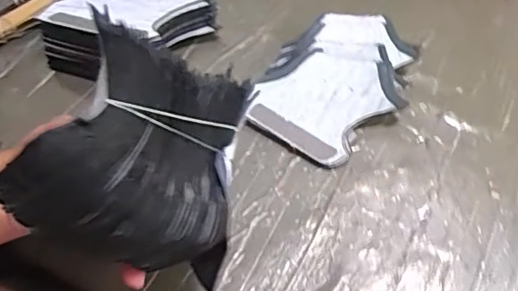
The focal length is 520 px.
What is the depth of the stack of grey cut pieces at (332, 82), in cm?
51.3
